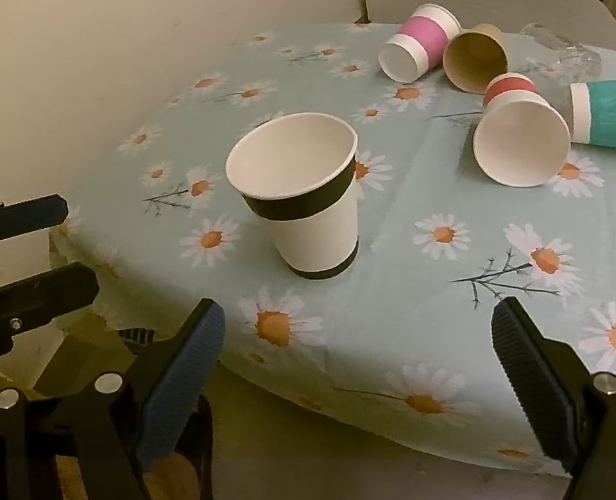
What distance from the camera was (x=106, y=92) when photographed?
2.290 ft

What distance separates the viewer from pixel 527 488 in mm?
441

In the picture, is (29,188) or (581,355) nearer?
(581,355)

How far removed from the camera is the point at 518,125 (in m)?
0.240

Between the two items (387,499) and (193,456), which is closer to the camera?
(387,499)

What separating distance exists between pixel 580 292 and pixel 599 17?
72.0 cm

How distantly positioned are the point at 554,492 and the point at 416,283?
1.589 feet

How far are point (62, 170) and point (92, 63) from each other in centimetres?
22.1

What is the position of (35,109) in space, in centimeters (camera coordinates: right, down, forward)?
(-52.0, -23.7, 57.3)

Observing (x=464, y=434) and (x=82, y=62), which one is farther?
(x=82, y=62)

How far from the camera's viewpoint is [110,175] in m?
0.431

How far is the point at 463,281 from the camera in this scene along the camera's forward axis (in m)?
0.236

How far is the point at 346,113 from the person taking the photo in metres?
0.390

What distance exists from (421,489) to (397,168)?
1.545 ft

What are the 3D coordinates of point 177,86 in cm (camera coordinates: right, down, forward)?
(-32.6, -38.4, 85.9)

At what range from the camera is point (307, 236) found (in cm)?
22.7

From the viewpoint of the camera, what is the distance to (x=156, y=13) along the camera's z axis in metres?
0.726

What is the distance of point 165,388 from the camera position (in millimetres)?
83

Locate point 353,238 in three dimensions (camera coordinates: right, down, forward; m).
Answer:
(0.029, -0.008, 0.255)

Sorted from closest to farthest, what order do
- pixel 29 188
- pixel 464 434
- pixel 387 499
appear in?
pixel 464 434
pixel 387 499
pixel 29 188

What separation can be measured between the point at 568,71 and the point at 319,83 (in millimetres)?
289

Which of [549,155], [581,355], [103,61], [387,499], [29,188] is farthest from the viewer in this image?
[103,61]

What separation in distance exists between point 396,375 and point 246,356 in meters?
0.131
